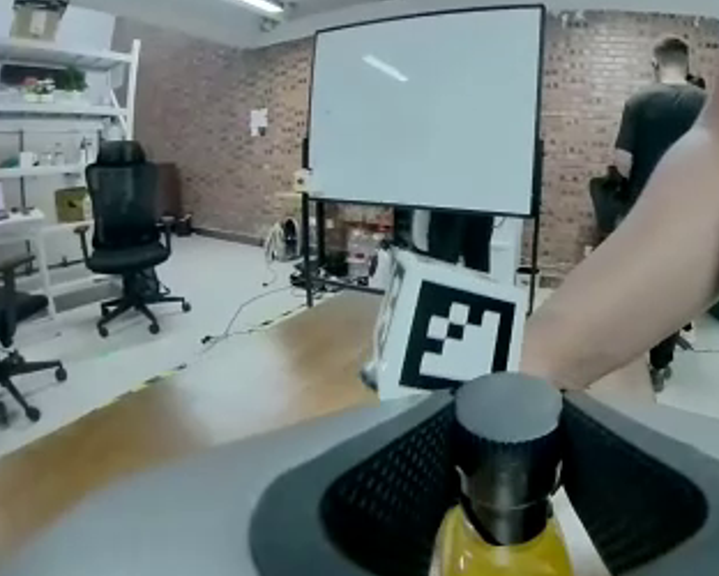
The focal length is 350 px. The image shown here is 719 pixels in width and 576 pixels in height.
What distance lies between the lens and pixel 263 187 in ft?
14.567

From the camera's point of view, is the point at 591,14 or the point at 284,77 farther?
the point at 284,77

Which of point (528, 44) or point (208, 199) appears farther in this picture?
point (208, 199)

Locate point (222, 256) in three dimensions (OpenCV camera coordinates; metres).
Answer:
(-1.532, -0.310, 4.099)

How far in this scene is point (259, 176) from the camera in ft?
14.576

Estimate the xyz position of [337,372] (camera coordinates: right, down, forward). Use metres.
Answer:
(-0.032, 0.112, 0.493)

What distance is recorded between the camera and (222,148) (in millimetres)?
4718

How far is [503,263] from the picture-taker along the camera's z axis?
2.491m

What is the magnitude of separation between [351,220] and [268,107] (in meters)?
1.898

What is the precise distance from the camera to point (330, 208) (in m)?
3.826

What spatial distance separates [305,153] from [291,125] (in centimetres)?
251.2

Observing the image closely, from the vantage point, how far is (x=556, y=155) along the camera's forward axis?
2.392 metres

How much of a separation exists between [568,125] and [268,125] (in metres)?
3.460

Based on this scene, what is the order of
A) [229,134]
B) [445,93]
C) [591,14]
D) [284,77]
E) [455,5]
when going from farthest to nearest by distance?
[229,134], [284,77], [455,5], [591,14], [445,93]

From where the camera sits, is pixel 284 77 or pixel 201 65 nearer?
pixel 284 77

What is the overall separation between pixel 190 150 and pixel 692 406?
6.250 meters

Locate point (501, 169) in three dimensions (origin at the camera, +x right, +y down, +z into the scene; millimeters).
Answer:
(544, -476, 1257)

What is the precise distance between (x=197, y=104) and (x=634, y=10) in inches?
219.73

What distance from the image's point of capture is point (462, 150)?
1.334 meters

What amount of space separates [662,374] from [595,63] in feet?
8.106

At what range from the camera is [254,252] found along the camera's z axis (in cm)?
430.5

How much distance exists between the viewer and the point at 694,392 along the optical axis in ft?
3.919

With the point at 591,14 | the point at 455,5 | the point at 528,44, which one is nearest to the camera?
the point at 528,44
